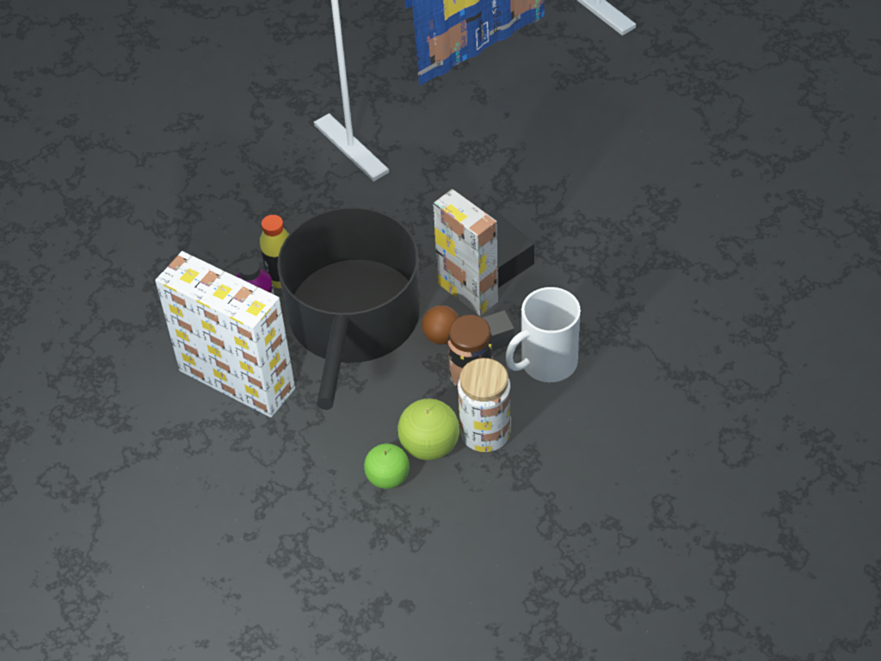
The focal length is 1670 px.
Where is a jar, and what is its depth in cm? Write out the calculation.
Position in the image: (468, 343)
Edge pixels: (448, 351), (492, 349)
Span in pixels = √((492 - 448)² + (351 - 349)²) = 44 px
Actual span ≈ 6.0 cm
Distance = focal length · actual span / span in pixels = 1670 · 6.0 / 44 = 227.7 cm
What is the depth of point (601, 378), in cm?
236.8
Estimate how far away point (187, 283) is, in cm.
223.5
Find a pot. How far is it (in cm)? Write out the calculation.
Position in the image: (346, 281)
Edge pixels: (336, 208), (369, 360)
Span in pixels = √((369 - 336)² + (360 - 208)²) = 156 px
Actual span ≈ 23.0 cm
Distance = focal length · actual span / span in pixels = 1670 · 23.0 / 156 = 246.2 cm
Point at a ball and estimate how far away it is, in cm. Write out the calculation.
Position in the image: (438, 324)
Edge pixels: (430, 341), (445, 306)
Span in pixels = √((445 - 430)² + (341 - 306)²) = 38 px
Actual span ≈ 5.4 cm
Distance = focal length · actual span / span in pixels = 1670 · 5.4 / 38 = 237.3 cm
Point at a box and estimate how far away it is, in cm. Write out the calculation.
Position in the image: (226, 333)
Edge pixels: (160, 300), (290, 365)
Span in pixels = √((290 - 160)² + (365 - 300)²) = 145 px
Actual span ≈ 19.8 cm
Distance = focal length · actual span / span in pixels = 1670 · 19.8 / 145 = 228.0 cm
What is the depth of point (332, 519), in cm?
224.1
